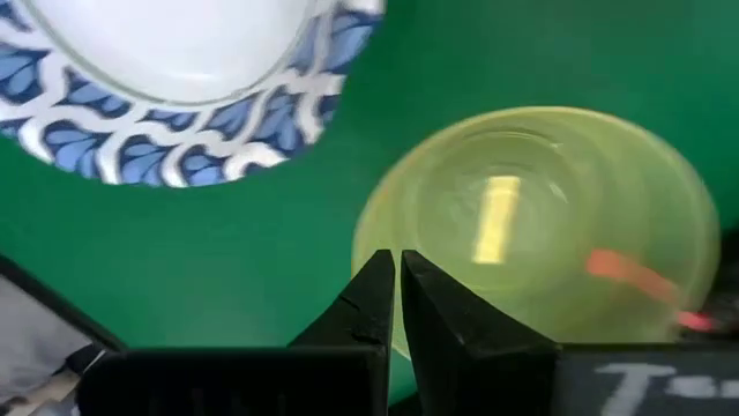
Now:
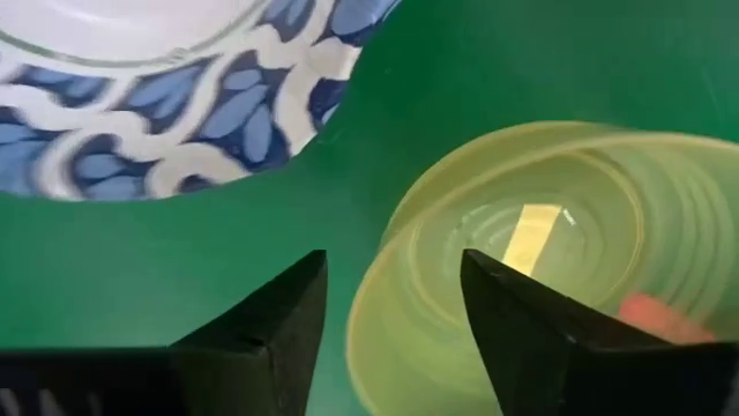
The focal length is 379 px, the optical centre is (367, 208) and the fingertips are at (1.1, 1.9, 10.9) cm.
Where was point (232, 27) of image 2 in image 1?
[271, 71]
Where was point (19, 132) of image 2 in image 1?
[149, 148]
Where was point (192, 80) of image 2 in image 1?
[247, 107]
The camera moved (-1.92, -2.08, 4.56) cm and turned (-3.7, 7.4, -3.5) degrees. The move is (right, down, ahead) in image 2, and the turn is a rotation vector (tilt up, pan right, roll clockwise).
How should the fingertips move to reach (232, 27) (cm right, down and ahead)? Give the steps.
Same point in image 1: (271, 71)
Lens distortion: small
Corrected for the turn = (271, 71) rotated by (3.7, -7.4, 3.5) degrees = (224, 29)
Shift in x = 224 - 232 = -8 px, too small to triangulate
Depth ≈ 9.7 cm
Right of the camera = (x - centre x) · depth / focal length = (232 - 367) · 9.7 / 379 = -3.5 cm
Down from the camera = (y - centre y) · depth / focal length = (27 - 208) · 9.7 / 379 = -4.6 cm
Offset = (right, down, depth) - fingertips = (-3.5, -4.6, 9.7) - (1.1, 1.9, 10.9) = (-4.6, -6.5, -1.2) cm
Between the fingers? no
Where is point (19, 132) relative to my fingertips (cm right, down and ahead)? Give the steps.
Same point in image 1: (149, 148)
Lens distortion: small
Corrected for the turn = (149, 148) rotated by (3.7, -7.4, 3.5) degrees = (80, 100)
Shift in x = 80 - 19 = 61 px
Pixels from centre = 80 - 367 = -287 px
Depth = (focal length · move right - pixels from centre · move ahead) / shift = (379 · (-1.92) - (-287) · 4.56) / 61 = (-727.68 - (-1308.72)) / 61 = 581.04 / 61 = 9.5 cm
Right of the camera = (x - centre x) · depth / focal length = (19 - 367) · 9.5 / 379 = -8.7 cm
Down from the camera = (y - centre y) · depth / focal length = (132 - 208) · 9.5 / 379 = -1.9 cm
Offset = (right, down, depth) - fingertips = (-8.7, -1.9, 9.5) - (1.1, 1.9, 10.9) = (-9.8, -3.8, -1.4) cm
Between the fingers? no
